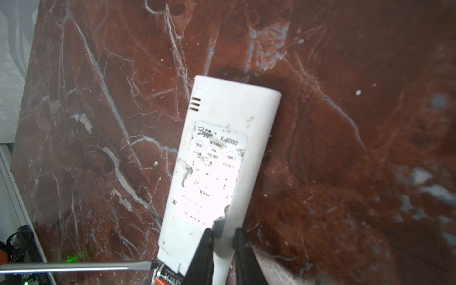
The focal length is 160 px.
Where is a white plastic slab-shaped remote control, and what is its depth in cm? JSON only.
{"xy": [231, 111], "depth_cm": 8.8}
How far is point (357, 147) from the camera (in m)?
0.08
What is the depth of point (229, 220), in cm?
9.2
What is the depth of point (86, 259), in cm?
20.0
